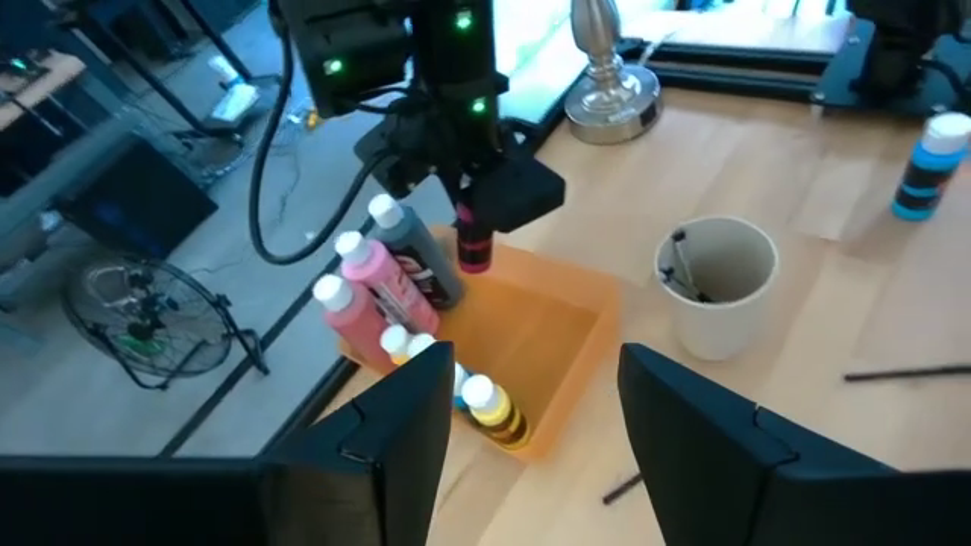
1. If the gripper stays where it is, which is farther from its fingertips, the orange tray at [531, 326] or the cup?
the orange tray
2. Looking at this image, would you say the magenta paint bottle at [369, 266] sits within 30 centimetres of the gripper's fingertips in a direct line? (yes/no)
no
